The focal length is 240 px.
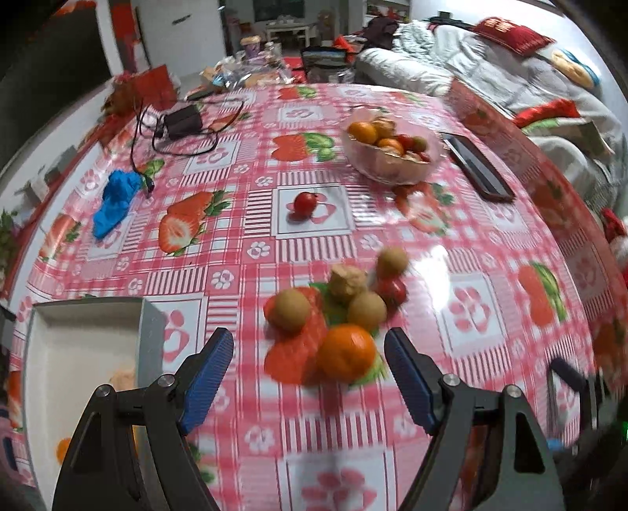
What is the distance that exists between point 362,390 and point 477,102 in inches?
23.06

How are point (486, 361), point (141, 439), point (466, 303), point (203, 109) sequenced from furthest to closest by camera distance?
point (203, 109) → point (466, 303) → point (486, 361) → point (141, 439)

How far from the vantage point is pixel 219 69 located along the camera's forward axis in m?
0.653

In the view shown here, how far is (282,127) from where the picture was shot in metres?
0.322

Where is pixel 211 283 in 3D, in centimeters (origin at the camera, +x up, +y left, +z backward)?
(-1.2, 7.8, -18.5)

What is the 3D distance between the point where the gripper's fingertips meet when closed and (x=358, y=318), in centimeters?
3.8

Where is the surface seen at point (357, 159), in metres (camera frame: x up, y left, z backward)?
(0.113, -0.051, -0.229)

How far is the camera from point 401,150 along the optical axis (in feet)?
0.759

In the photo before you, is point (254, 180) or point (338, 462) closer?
point (338, 462)

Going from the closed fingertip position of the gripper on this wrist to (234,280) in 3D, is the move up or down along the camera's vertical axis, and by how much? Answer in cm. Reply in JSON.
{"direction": "up", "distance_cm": 2.5}

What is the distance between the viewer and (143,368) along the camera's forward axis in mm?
123

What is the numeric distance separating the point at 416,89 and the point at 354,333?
1599 millimetres

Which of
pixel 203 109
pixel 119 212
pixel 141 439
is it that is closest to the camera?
pixel 141 439

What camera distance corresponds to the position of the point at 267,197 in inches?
9.34

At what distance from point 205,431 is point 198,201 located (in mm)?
221

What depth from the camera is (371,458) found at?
117 millimetres

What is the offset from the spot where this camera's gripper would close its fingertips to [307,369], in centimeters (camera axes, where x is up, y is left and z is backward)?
(-3.3, 0.0, -2.1)

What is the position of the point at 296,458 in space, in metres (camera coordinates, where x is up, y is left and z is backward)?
(-0.121, 0.007, -0.119)

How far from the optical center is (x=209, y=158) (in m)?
0.284

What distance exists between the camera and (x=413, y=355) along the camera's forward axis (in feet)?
0.282

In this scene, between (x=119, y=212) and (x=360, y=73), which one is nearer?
(x=119, y=212)

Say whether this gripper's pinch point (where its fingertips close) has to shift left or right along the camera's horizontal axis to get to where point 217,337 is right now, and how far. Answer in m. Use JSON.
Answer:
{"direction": "left", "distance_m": 0.041}

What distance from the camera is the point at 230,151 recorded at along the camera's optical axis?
0.288 m

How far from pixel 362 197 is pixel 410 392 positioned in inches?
7.77

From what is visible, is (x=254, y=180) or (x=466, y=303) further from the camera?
(x=254, y=180)

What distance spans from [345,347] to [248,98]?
0.514 metres

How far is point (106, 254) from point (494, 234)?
17.50 inches
